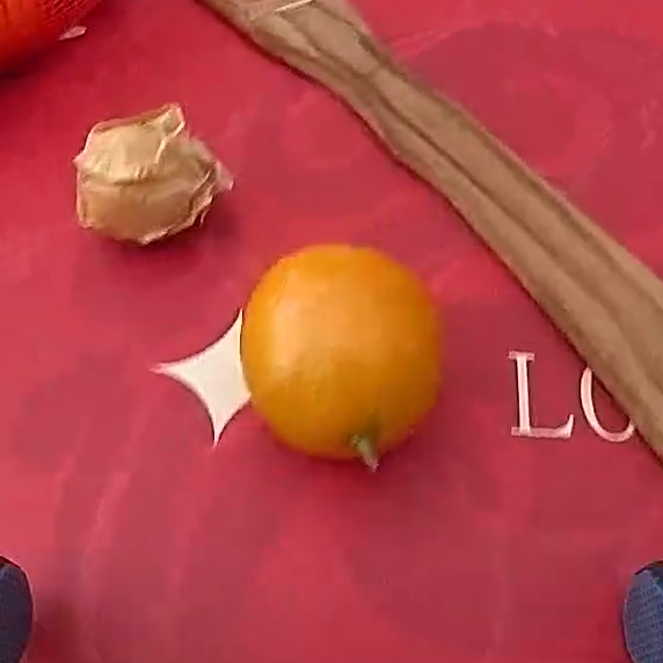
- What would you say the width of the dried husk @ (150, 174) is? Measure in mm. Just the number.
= 31
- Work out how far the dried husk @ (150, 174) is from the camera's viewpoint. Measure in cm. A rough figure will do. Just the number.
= 14
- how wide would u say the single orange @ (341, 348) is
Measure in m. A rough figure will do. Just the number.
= 0.03
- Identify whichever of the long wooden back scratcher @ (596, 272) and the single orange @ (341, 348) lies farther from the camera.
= long wooden back scratcher
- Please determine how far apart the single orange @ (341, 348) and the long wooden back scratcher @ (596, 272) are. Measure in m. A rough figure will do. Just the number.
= 0.06
